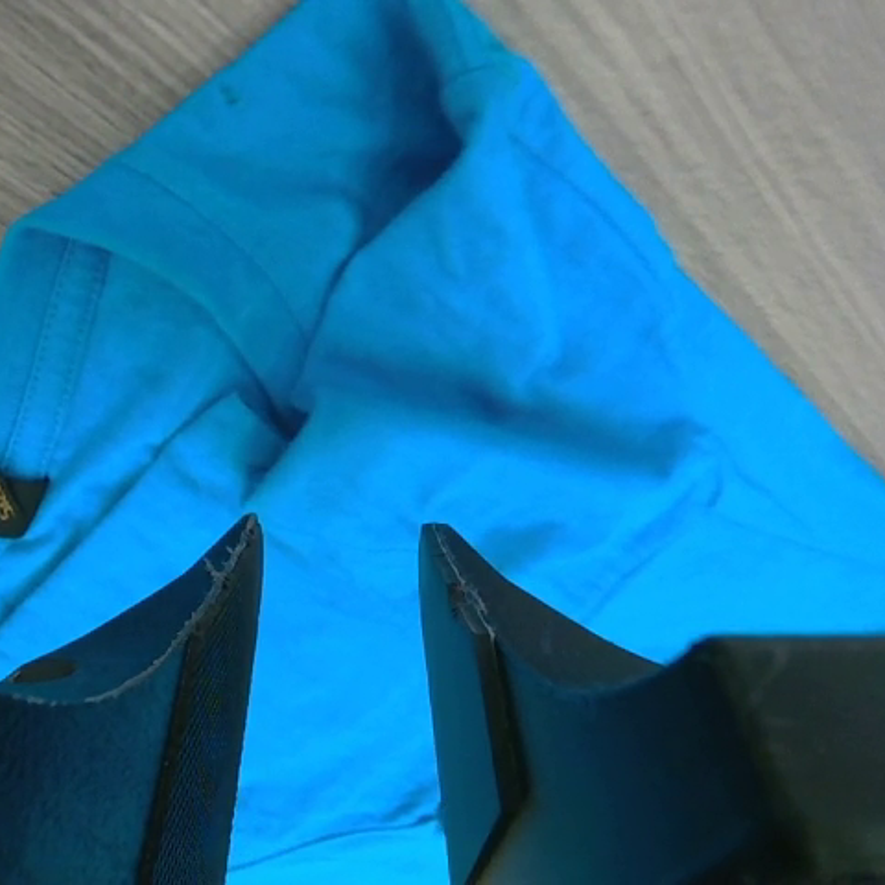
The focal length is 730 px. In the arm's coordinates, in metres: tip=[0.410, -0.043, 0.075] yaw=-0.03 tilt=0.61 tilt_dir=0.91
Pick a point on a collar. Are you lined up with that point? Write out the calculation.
Collar: pixel (203, 247)
Going straight down, the gripper lands at: (285, 460)
Offset right in the image ~ -0.016 m
Offset up in the image ~ 0.054 m
Image right, in the arm's axes = (cos(yaw), sin(yaw)) = (cos(-0.03), sin(-0.03)) = (1.000, -0.030)
Image up, in the arm's axes = (-sin(yaw), cos(yaw)) = (0.030, 1.000)
Move = offset right * image right + offset up * image up = -0.016 * (1.000, -0.030) + 0.054 * (0.030, 1.000) = (-0.014, 0.054) m
Goal = tip + move = (0.410, -0.043) + (-0.014, 0.054) = (0.396, 0.011) m
Length of the move = sqrt((-0.014)**2 + 0.054**2) = 0.056 m
Lined up (within 0.02 m)? 0.056 >= 0.02, so no
